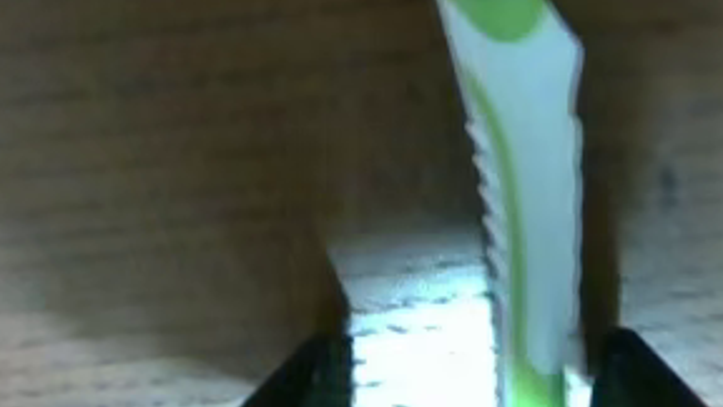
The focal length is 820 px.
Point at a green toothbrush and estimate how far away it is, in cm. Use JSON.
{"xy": [510, 41], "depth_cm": 8.0}
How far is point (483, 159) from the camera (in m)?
0.086
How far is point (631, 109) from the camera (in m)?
0.087
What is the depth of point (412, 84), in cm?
8.4
